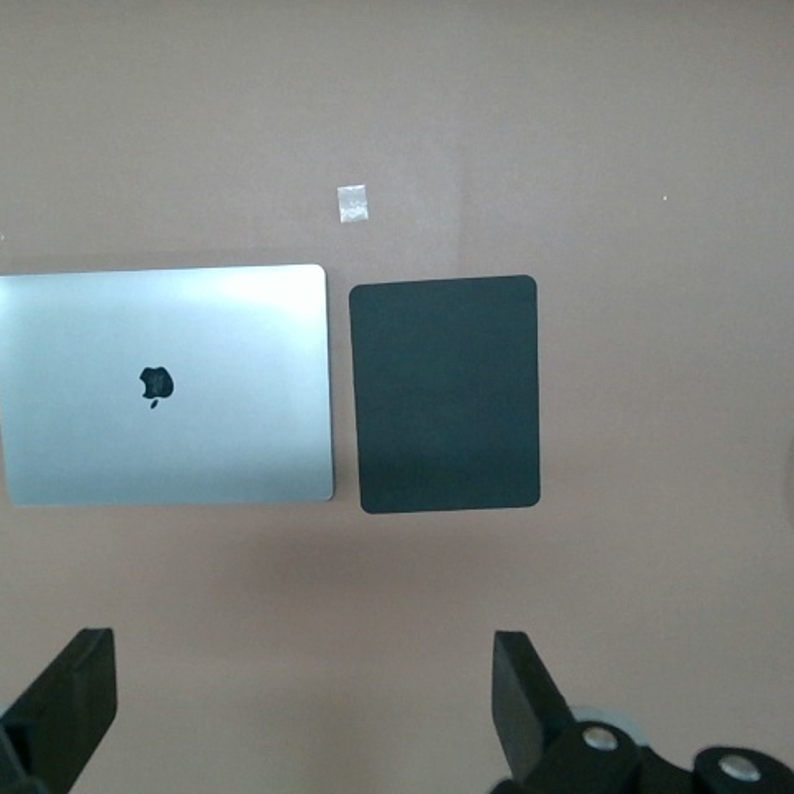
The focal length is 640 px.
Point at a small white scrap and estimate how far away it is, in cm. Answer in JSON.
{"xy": [349, 197], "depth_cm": 55.1}
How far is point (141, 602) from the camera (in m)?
0.614
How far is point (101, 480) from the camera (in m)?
0.590
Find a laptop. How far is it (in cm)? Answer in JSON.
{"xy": [154, 387], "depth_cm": 57.3}
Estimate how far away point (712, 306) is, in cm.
55.0
